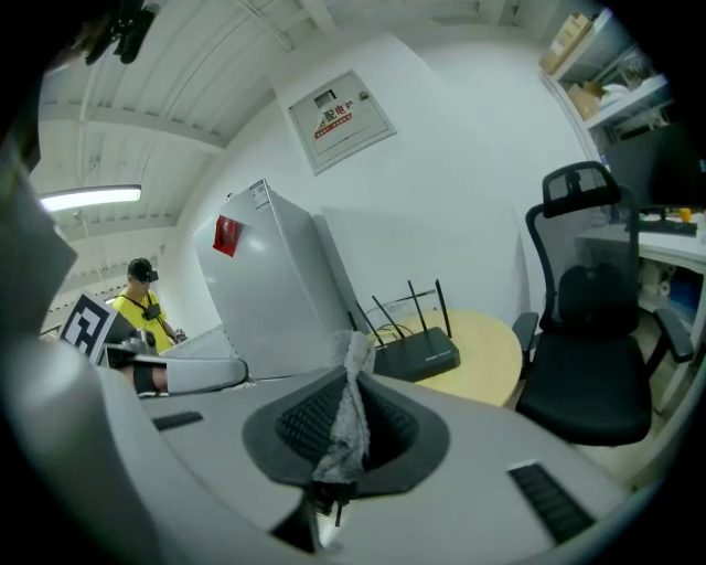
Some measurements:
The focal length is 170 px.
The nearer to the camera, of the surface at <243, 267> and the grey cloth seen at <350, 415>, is the grey cloth seen at <350, 415>.
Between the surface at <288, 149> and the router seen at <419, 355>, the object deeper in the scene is the surface at <288, 149>.
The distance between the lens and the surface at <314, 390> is 7.6 cm.
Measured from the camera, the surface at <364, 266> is 87.3 cm away.
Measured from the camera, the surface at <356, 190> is 79.5 cm away.
